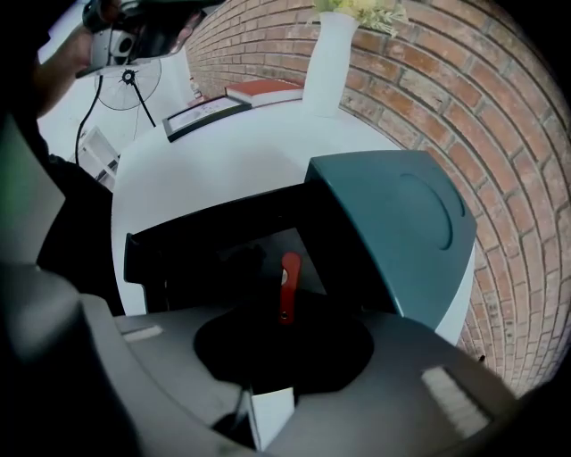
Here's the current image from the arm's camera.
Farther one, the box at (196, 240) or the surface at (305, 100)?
the surface at (305, 100)
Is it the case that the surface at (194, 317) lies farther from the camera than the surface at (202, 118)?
nope
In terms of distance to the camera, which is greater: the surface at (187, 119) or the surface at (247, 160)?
the surface at (187, 119)
